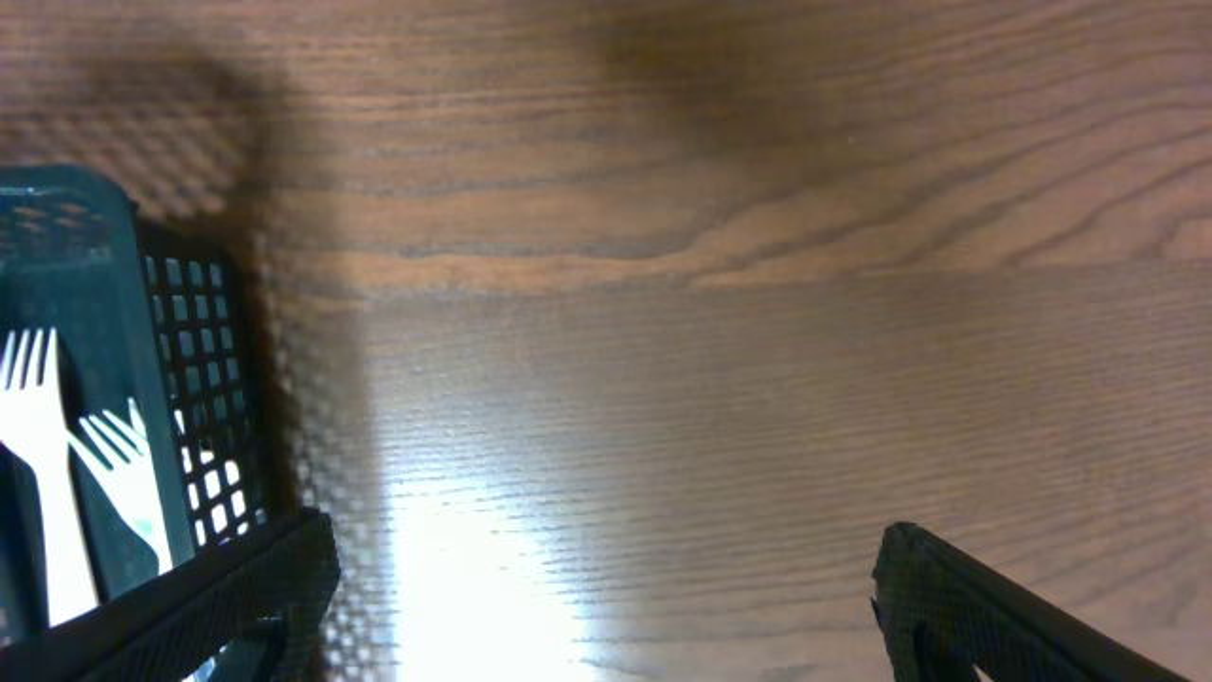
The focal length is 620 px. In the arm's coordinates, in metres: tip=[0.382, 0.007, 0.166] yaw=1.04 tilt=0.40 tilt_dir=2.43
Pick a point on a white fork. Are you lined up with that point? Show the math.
White fork: at (31, 408)
Going straight down, the gripper lands at: (570, 404)
Gap right in the image ≈ -0.217 m
Gap up in the image ≈ 0.002 m
Image right, in the arm's axes = (cos(yaw), sin(yaw)) = (cos(1.04), sin(1.04)) = (0.506, 0.862)
Image up, in the arm's axes = (-sin(yaw), cos(yaw)) = (-0.862, 0.506)
Move = gap right × image right + gap up × image up = -0.217 × (0.506, 0.862) + 0.002 × (-0.862, 0.506) = (-0.112, -0.186) m
Goal = tip + move = (0.382, 0.007) + (-0.112, -0.186) = (0.270, -0.179) m
Distance to move = √((-0.112)² + (-0.186)²) = 0.217 m
Lined up (within 0.02 m)? 0.217 ≥ 0.02, so no
